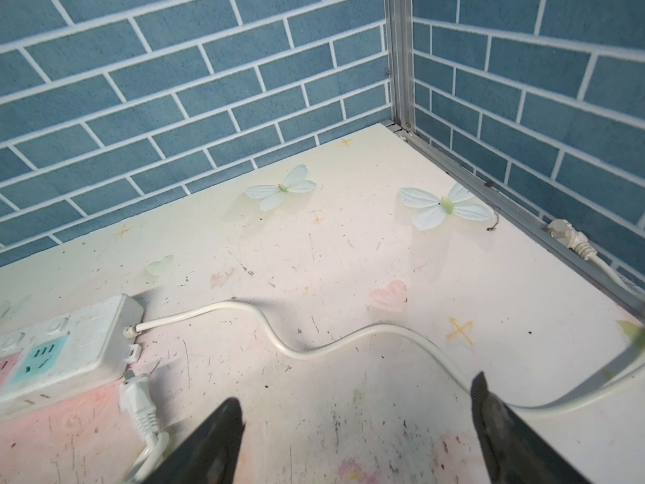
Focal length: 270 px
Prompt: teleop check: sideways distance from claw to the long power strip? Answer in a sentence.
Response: The lateral move that lines the hand up with the long power strip is 26.8cm left.

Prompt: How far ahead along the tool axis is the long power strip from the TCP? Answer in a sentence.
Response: The gripper's remaining advance to be level with the long power strip is 11.0cm.

